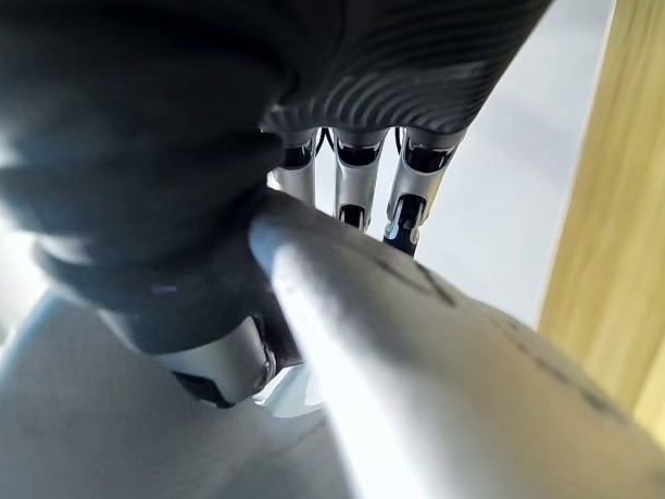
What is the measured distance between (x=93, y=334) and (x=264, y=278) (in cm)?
3.8

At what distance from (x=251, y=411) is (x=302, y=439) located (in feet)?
0.05

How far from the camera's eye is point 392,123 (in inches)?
2.44

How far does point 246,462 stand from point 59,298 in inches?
2.01

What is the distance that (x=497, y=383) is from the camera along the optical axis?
0.145ft

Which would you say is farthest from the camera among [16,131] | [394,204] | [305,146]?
[394,204]

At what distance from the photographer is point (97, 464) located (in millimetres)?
58

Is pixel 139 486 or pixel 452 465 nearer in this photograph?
pixel 452 465

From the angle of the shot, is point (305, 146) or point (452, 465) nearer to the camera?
point (452, 465)

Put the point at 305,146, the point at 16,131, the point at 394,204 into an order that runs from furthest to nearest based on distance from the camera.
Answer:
the point at 394,204 > the point at 305,146 > the point at 16,131

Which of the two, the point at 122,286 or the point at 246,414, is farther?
the point at 246,414

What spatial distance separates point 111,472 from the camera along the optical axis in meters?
0.06

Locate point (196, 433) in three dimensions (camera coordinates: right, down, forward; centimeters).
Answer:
(-2.9, 3.9, 6.7)

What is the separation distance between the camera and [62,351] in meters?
0.06

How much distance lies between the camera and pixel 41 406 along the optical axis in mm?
58

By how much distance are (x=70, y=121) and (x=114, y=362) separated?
0.171 feet

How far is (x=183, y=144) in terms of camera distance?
37 mm

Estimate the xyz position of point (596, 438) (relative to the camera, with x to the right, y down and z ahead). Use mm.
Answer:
(35, 25, 43)

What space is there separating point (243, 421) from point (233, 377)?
18 mm

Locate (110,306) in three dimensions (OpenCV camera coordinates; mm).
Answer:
(-32, 8, 45)

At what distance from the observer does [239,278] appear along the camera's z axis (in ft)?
0.18

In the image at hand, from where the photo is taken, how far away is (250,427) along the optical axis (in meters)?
0.07

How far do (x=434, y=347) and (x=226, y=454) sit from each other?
5.3 centimetres
